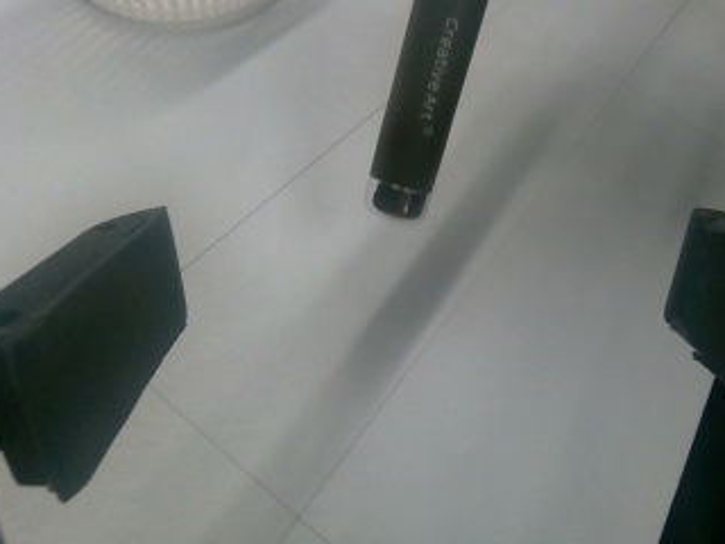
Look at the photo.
In camera coordinates, the spot at pixel x=250, y=48 has a depth of 26.1 centimeters.
In this photo, of the spot at pixel x=146, y=96 and the spot at pixel x=549, y=352, the more distant one is the spot at pixel x=146, y=96.
In the depth comparison of the spot at pixel x=202, y=164 and the spot at pixel x=424, y=436, the closer one is the spot at pixel x=424, y=436.
Looking at the spot at pixel x=361, y=64 and the spot at pixel x=651, y=298, what sits nearer the lens is the spot at pixel x=651, y=298.
A string stretched from the spot at pixel x=651, y=298 to the spot at pixel x=549, y=352 would measure 6.5 centimeters.
